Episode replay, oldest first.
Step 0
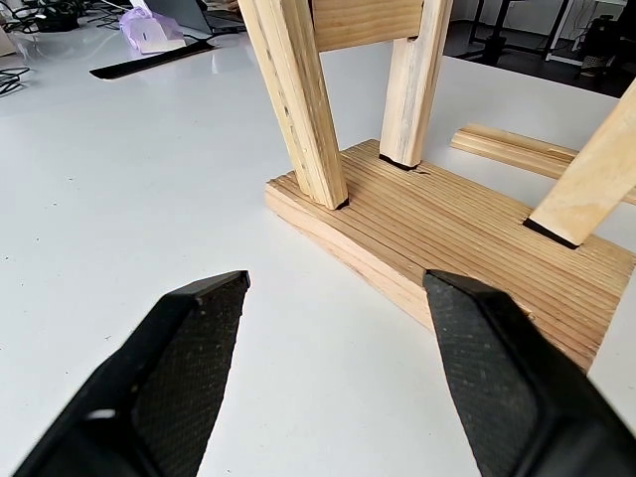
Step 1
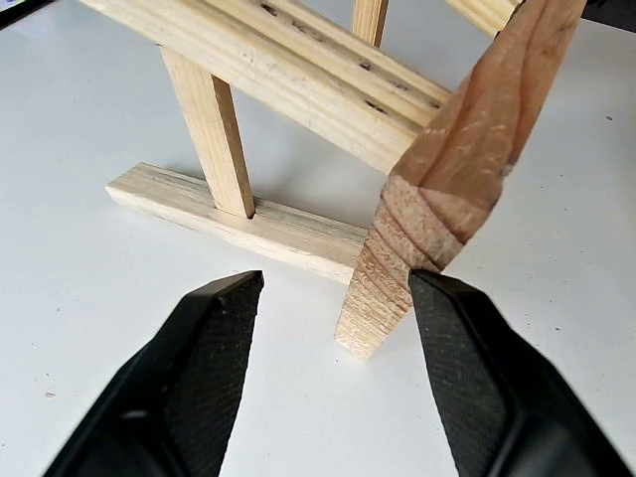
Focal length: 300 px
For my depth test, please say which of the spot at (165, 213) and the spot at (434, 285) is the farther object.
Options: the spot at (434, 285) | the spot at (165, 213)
the spot at (165, 213)
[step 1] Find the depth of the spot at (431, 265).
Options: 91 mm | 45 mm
91 mm
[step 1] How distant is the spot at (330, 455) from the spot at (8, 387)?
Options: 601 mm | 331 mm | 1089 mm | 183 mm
183 mm
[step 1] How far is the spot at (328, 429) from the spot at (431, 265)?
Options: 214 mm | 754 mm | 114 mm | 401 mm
114 mm
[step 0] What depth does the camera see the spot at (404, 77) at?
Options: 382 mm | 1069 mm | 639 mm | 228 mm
228 mm
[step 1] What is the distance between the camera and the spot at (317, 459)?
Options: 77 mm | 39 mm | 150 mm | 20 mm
150 mm
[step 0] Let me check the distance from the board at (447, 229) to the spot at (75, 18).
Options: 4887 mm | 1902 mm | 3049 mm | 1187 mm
1187 mm
